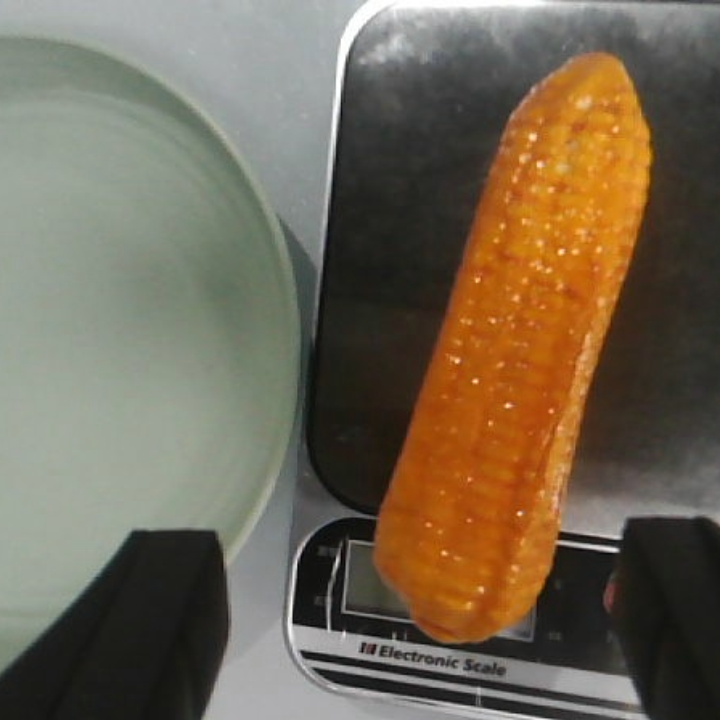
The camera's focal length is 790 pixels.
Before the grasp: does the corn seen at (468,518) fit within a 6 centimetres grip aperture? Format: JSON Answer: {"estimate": true}
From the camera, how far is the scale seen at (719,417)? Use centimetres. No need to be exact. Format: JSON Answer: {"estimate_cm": 20}
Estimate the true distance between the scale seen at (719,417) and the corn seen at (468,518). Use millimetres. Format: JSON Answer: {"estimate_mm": 75}
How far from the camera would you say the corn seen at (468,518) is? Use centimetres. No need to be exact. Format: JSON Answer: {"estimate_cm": 17}
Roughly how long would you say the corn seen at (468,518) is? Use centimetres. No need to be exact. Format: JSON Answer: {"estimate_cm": 13}
